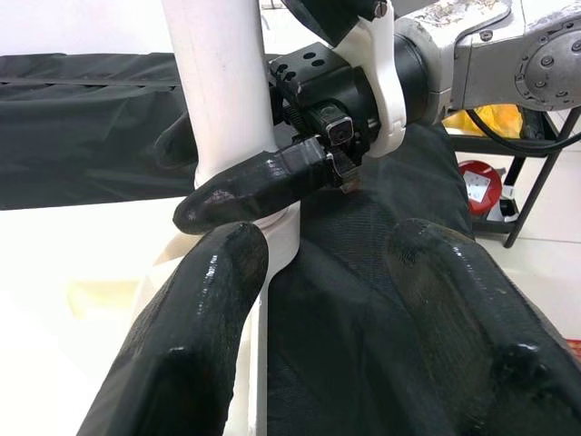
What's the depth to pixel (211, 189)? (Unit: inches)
6.1 inches
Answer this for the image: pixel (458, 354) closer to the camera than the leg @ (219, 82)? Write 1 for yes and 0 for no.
1
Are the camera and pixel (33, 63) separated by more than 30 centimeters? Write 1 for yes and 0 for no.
1
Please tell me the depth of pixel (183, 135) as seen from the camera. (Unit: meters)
0.197 meters
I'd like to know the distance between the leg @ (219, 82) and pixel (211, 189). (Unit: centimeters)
4.5 centimeters
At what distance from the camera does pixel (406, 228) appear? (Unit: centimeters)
9.3 centimeters
